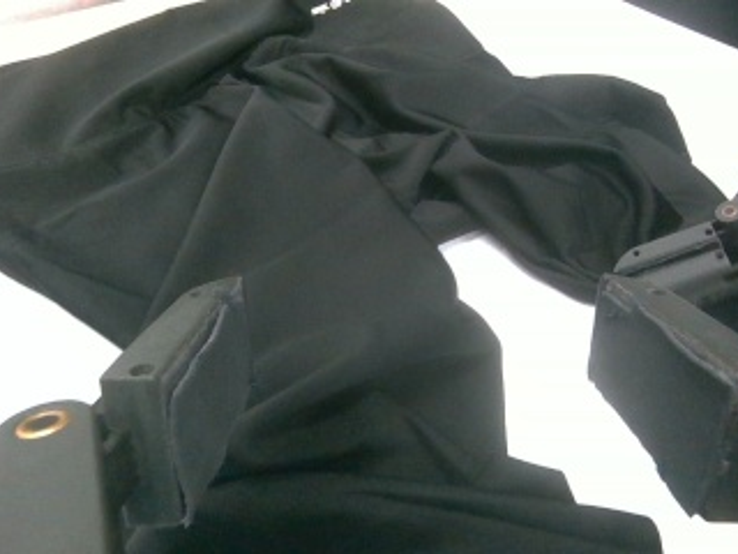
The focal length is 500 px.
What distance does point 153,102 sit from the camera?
258 mm

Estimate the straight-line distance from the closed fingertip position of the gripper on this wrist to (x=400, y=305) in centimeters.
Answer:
7.7

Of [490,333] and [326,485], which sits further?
[490,333]

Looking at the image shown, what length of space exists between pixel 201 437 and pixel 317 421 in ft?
0.289

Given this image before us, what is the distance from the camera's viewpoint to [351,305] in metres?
0.192

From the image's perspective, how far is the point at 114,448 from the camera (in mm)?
62

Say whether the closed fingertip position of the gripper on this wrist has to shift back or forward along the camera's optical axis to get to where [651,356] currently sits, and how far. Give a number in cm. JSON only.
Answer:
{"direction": "back", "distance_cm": 3.2}

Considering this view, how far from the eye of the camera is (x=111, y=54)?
0.894 ft

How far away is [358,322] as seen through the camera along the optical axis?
185 mm

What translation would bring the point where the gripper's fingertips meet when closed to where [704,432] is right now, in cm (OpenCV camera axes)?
(3.7, 1.5, -4.3)

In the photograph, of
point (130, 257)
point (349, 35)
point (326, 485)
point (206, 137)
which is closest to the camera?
point (326, 485)

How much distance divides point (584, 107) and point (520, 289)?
14.0 cm

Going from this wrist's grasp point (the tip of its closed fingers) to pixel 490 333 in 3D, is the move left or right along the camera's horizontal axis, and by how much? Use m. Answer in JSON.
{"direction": "right", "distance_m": 0.035}

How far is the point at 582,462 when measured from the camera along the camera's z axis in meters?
0.175

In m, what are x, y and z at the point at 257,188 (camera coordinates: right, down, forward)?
(-0.052, -0.041, 0.234)

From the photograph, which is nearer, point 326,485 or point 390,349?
point 326,485

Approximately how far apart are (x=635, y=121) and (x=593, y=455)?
0.203m

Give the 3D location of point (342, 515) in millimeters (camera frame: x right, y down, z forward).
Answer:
(-7, 64, 135)

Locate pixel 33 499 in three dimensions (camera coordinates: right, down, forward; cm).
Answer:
(-3.4, 2.3, 5.1)

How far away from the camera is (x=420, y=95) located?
0.960ft

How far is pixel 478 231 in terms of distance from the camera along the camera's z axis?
0.786 ft

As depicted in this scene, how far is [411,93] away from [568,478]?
219 mm

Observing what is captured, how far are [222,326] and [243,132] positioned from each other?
189mm

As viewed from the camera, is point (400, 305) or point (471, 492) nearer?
point (471, 492)

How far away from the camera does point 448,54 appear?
32.9cm

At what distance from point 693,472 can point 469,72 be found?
0.287 meters

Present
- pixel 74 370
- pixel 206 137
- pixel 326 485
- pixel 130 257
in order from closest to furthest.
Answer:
pixel 326 485 → pixel 74 370 → pixel 130 257 → pixel 206 137
